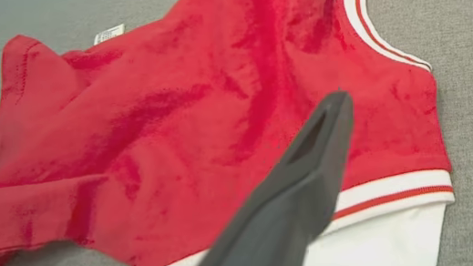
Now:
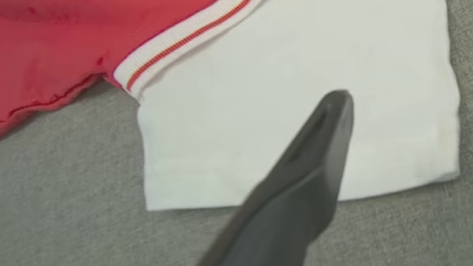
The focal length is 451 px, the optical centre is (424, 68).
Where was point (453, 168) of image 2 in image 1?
out of view
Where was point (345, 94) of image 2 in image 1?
on the gripper
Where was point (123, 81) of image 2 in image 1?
out of view
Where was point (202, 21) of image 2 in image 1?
hidden
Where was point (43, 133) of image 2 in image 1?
out of view
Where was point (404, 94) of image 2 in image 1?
out of view
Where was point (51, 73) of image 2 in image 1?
[86, 230]
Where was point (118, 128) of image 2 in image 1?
out of view
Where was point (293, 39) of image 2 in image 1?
out of view
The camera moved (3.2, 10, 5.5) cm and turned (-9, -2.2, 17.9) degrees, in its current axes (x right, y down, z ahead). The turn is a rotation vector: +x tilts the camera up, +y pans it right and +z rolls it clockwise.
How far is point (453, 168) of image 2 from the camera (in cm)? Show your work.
In image 1: out of view, so can't triangulate
Estimated depth ≈ 13.2 cm
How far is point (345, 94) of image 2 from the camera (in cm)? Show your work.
In image 1: it moves with the camera, so can't triangulate
Estimated depth ≈ 10.3 cm
